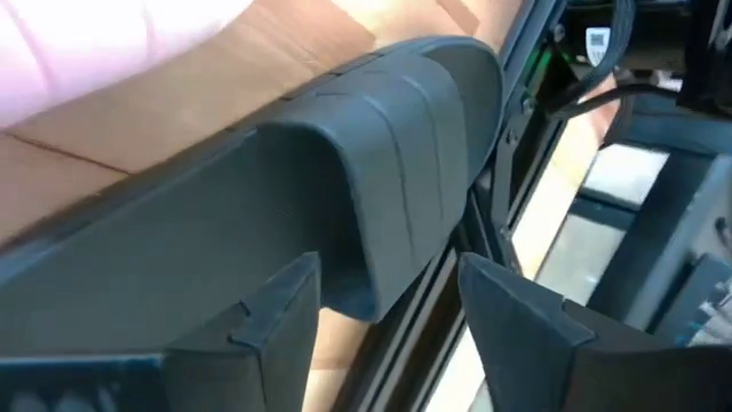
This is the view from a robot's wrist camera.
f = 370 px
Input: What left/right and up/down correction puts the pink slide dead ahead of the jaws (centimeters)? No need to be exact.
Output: To center the pink slide on the tool axis, the gripper moves 10 cm left and 6 cm up.
